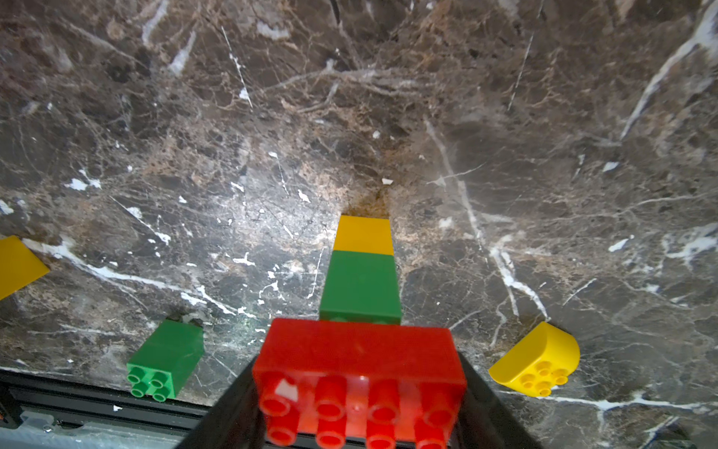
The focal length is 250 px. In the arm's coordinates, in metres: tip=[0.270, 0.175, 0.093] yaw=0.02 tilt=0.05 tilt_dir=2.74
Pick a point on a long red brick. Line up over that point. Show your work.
Long red brick: at (359, 361)
Where the gripper would land: (359, 366)
Offset right in the picture ≈ 0.000 m
Offset up in the picture ≈ 0.019 m
Picture right, in the arm's axes = (cos(yaw), sin(yaw)) = (cos(0.02), sin(0.02)) = (1.000, 0.020)
Picture up, in the arm's axes = (-sin(yaw), cos(yaw)) = (-0.020, 1.000)
Move = offset right * picture right + offset up * picture up = 0.000 * (1.000, 0.020) + 0.019 * (-0.020, 1.000) = (0.000, 0.019) m
Target = tip + move = (0.270, 0.175) + (0.000, 0.019) = (0.270, 0.194) m
Length of the move = sqrt(0.000^2 + 0.019^2) = 0.019 m
Lined up before the move (within 0.02 m)? 0.019 < 0.02, so yes
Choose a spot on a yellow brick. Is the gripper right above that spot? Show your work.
Yellow brick: at (363, 235)
Where the gripper would land: (359, 366)
Offset right in the picture ≈ -0.001 m
Offset up in the picture ≈ 0.021 m
Picture right, in the arm's axes = (cos(yaw), sin(yaw)) = (cos(0.02), sin(0.02)) = (1.000, 0.020)
Picture up, in the arm's axes = (-sin(yaw), cos(yaw)) = (-0.020, 1.000)
Move = offset right * picture right + offset up * picture up = -0.001 * (1.000, 0.020) + 0.021 * (-0.020, 1.000) = (-0.001, 0.021) m
Target = tip + move = (0.270, 0.175) + (-0.001, 0.021) = (0.269, 0.196) m
Length of the move = sqrt((-0.001)^2 + 0.021^2) = 0.021 m
Lined up (within 0.02 m)? 0.021 >= 0.02, so no
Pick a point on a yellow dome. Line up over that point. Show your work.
Yellow dome: at (537, 363)
Where the gripper would land: (359, 366)
Offset right in the picture ≈ 0.128 m
Offset up in the picture ≈ -0.081 m
Picture right, in the arm's axes = (cos(yaw), sin(yaw)) = (cos(0.02), sin(0.02)) = (1.000, 0.020)
Picture up, in the arm's axes = (-sin(yaw), cos(yaw)) = (-0.020, 1.000)
Move = offset right * picture right + offset up * picture up = 0.128 * (1.000, 0.020) + (-0.081) * (-0.020, 1.000) = (0.130, -0.078) m
Target = tip + move = (0.270, 0.175) + (0.130, -0.078) = (0.400, 0.097) m
Length of the move = sqrt(0.130^2 + (-0.078)^2) = 0.152 m
Lined up before the move (within 0.02 m)? 0.152 >= 0.02, so no
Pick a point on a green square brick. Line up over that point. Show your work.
Green square brick: at (165, 357)
Where the gripper would land: (359, 366)
Offset right in the picture ≈ -0.148 m
Offset up in the picture ≈ -0.078 m, ignoring height (the point only appears above the landing spot because of the viewpoint)
Picture right, in the arm's axes = (cos(yaw), sin(yaw)) = (cos(0.02), sin(0.02)) = (1.000, 0.020)
Picture up, in the arm's axes = (-sin(yaw), cos(yaw)) = (-0.020, 1.000)
Move = offset right * picture right + offset up * picture up = -0.148 * (1.000, 0.020) + (-0.078) * (-0.020, 1.000) = (-0.146, -0.081) m
Target = tip + move = (0.270, 0.175) + (-0.146, -0.081) = (0.124, 0.094) m
Length of the move = sqrt((-0.146)^2 + (-0.081)^2) = 0.167 m
Lined up before the move (within 0.02 m)? 0.167 >= 0.02, so no
